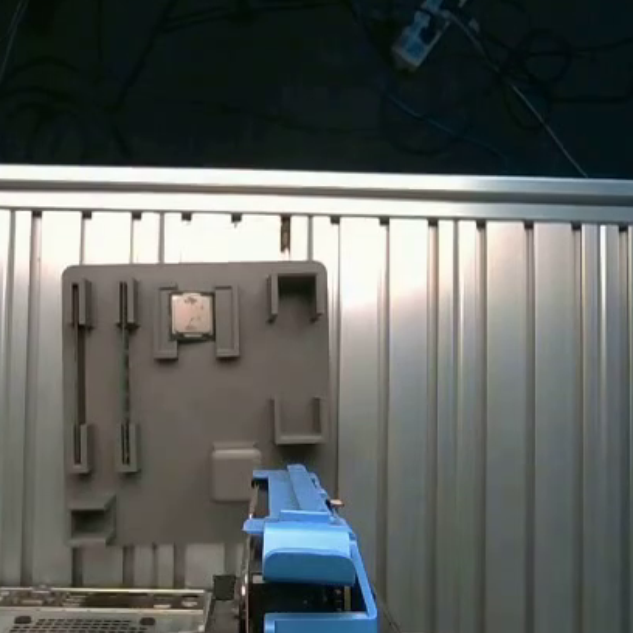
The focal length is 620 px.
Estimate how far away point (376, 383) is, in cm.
49.2
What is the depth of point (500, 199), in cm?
50.2
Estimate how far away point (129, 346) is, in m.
0.477
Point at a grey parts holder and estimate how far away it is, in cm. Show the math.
Pixel: (196, 363)
Edge pixels: (195, 265), (201, 542)
Size in pixels = √((201 - 195)² + (542 - 265)²) = 277 px
True size ≈ 21.6 cm
Distance = focal length · true size / size in pixels = 620 · 21.6 / 277 = 48.3 cm
